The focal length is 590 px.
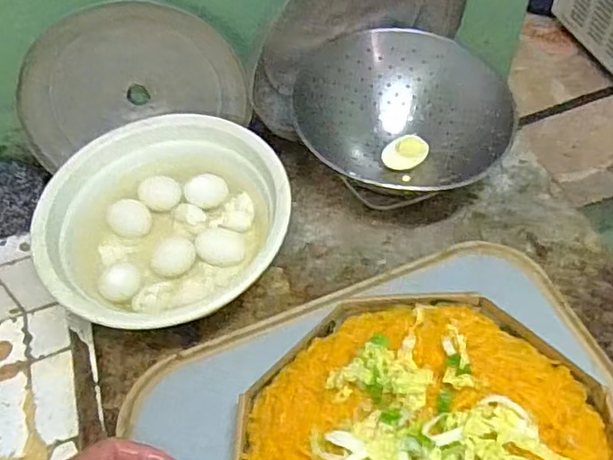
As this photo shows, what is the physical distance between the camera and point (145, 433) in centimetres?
53.9

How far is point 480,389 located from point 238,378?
0.732 ft

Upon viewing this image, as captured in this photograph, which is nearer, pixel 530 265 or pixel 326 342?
pixel 326 342

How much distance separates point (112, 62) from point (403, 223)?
0.361m

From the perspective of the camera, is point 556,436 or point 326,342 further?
point 326,342

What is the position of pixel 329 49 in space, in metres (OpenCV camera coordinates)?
(0.026, -0.208, 0.678)

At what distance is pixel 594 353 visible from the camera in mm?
555

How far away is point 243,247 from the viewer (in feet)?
2.101

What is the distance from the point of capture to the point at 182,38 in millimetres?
634

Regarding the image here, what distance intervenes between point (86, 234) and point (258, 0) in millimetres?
309

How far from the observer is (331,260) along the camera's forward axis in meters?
0.649

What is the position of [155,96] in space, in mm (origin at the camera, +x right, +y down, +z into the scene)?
(-171, -151, 667)

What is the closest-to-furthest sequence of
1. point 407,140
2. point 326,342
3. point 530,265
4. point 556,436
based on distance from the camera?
point 556,436, point 326,342, point 530,265, point 407,140

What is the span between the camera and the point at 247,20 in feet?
2.099

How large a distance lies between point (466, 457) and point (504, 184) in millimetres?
339

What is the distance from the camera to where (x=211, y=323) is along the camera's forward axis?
61.1 cm

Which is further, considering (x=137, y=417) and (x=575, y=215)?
(x=575, y=215)

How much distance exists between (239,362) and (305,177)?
0.244 m

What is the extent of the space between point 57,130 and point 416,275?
1.359 ft

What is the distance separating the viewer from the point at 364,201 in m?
0.677

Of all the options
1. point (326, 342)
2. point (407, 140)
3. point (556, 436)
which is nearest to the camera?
point (556, 436)

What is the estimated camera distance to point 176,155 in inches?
26.44

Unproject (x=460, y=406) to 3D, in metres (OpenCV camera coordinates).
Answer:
(0.128, 0.146, 0.490)
